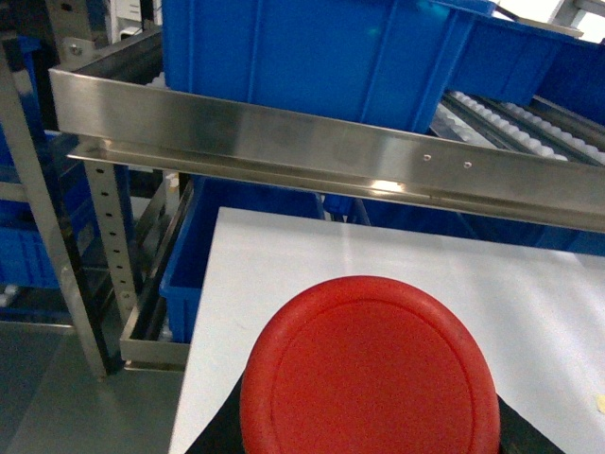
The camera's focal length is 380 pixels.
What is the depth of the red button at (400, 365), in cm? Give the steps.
Actual size ≈ 4.2 cm
Endpoints: (247, 365), (487, 365)
Apparent size = 487 - 247 = 240 px
Depth = focal length × actual size / apparent size = 380 × 4.2 / 240 = 6.7 cm
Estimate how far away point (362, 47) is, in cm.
41.0
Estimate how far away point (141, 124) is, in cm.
43.2
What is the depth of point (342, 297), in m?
0.07
